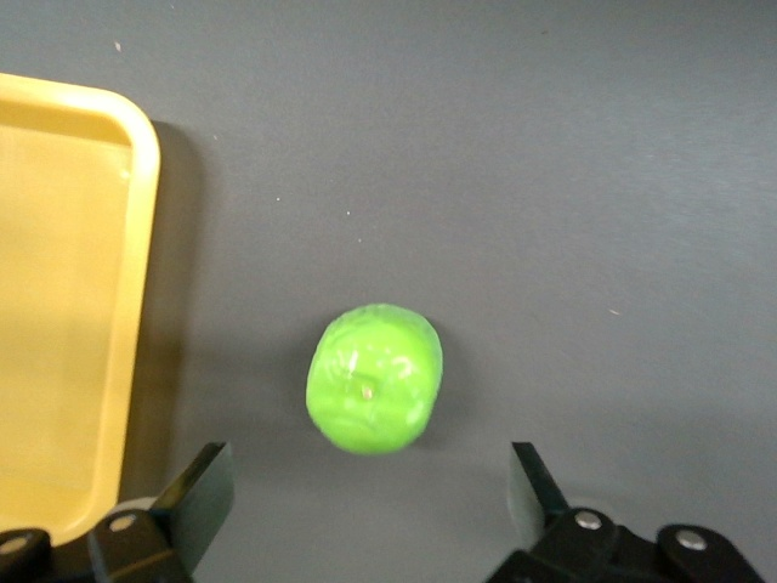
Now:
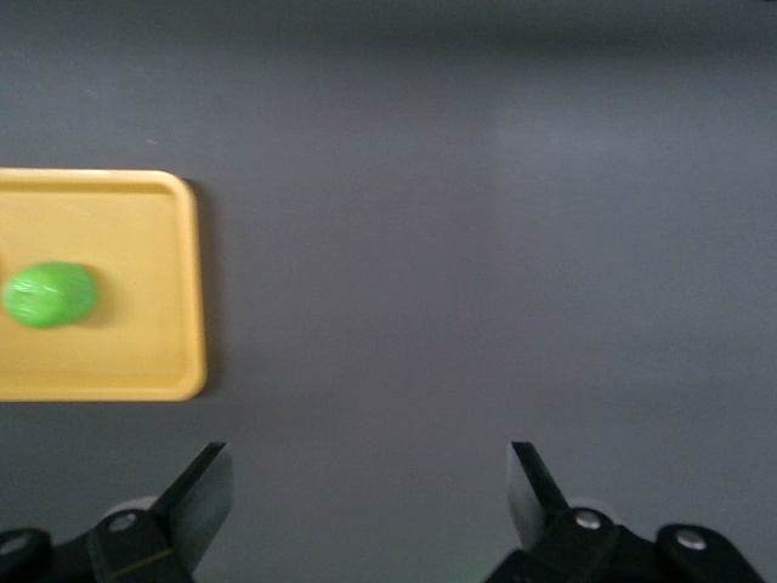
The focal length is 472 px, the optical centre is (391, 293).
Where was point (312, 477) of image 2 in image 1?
out of view
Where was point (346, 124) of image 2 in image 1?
[497, 62]
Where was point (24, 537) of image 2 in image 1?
on the gripper
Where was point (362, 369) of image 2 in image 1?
[439, 551]
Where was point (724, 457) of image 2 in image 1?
out of view
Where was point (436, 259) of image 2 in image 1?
[631, 357]
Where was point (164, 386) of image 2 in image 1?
[46, 517]
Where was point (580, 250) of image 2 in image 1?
out of view
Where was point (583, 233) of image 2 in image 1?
out of view
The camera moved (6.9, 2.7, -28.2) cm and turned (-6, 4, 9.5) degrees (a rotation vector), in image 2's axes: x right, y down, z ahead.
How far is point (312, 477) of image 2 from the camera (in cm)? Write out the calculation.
Match in image 1: out of view, so can't triangulate
Depth by eye ≈ 61.1 cm
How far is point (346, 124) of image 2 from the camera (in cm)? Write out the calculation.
Match in image 1: (497, 62)
Lens distortion: small
Without the rotation = (497, 62) rotated by (6, -4, -9.5) degrees = (423, -12)
Parallax in y = -12 - 124 = -136 px
Pixels from centre = -12 - 293 = -305 px
Depth = (focal length × move down - pixels from centre × move ahead) / parallax = (472 × 2.7 - (-305) × (-28.2)) / (-136) = (1274.4 - 8601) / (-136) = -7326.6 / (-136) = 53.9 cm
